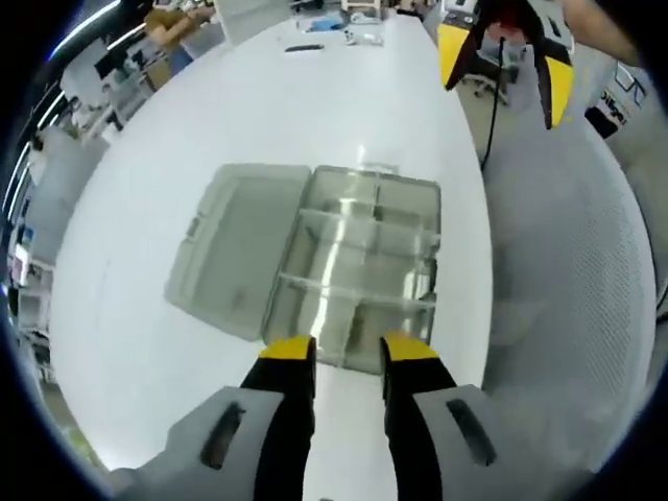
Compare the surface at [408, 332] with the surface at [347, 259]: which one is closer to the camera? the surface at [408, 332]
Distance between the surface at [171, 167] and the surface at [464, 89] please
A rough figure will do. 105 in
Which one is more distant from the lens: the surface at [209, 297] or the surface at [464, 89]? the surface at [464, 89]
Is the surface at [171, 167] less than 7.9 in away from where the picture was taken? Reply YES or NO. NO
